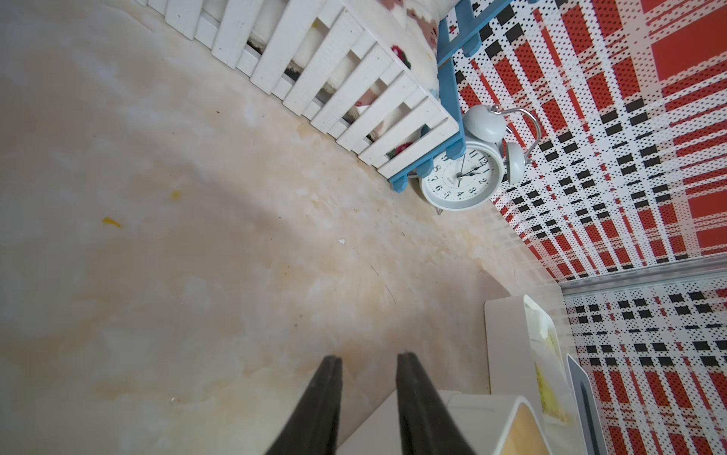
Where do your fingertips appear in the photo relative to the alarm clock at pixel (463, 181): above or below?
Below.
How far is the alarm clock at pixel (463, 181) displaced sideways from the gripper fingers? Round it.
13 centimeters right.
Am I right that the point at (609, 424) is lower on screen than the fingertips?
Yes.
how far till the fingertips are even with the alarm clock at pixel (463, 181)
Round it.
~27 centimeters.
